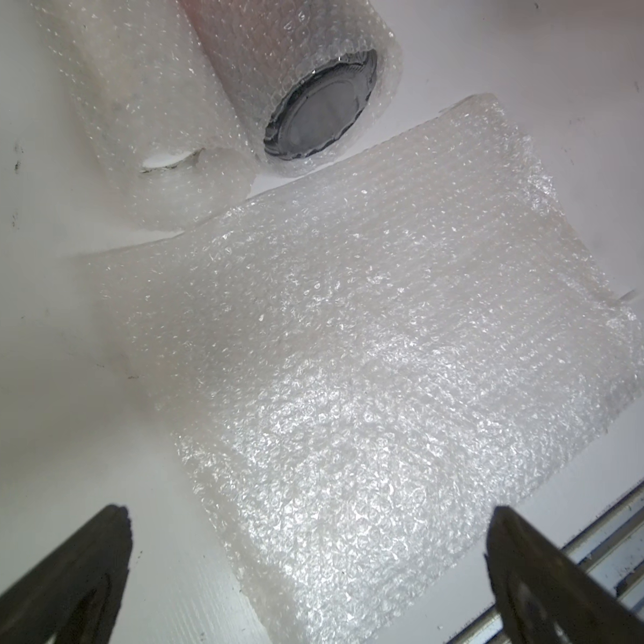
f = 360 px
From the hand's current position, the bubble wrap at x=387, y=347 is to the right.
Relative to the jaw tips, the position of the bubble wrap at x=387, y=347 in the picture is higher.
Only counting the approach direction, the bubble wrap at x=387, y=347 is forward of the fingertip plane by 186 millimetres.
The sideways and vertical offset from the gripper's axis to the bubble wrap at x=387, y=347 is 63 millimetres right and 61 millimetres down.
